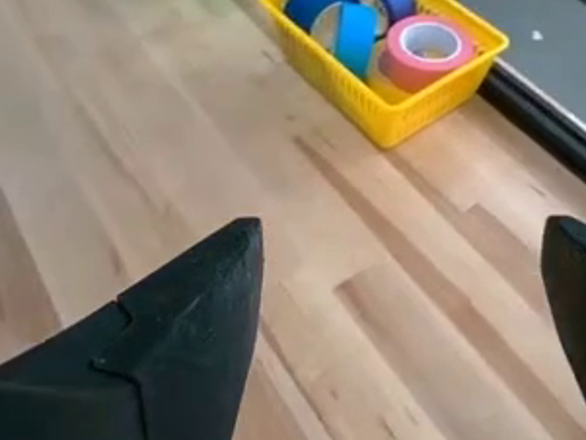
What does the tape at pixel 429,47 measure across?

Approx. 2.5 inches

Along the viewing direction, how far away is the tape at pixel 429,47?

Approx. 17.9 inches

